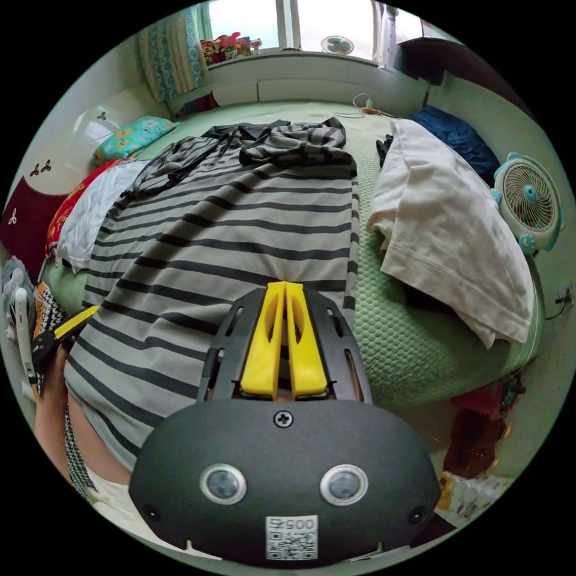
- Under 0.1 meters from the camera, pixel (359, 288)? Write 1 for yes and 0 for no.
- 0
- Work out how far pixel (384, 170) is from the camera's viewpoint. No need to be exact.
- approx. 0.18 meters
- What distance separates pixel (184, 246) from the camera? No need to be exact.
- approx. 0.21 meters
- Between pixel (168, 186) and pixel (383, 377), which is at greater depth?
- pixel (168, 186)
